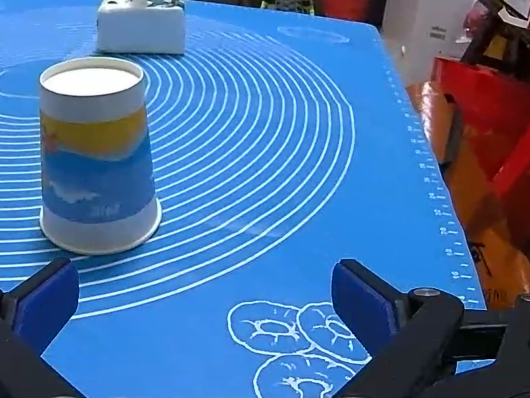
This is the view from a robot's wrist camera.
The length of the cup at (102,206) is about 10.1 cm.
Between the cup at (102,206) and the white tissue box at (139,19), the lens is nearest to the cup.
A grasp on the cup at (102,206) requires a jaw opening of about 5.4 cm.
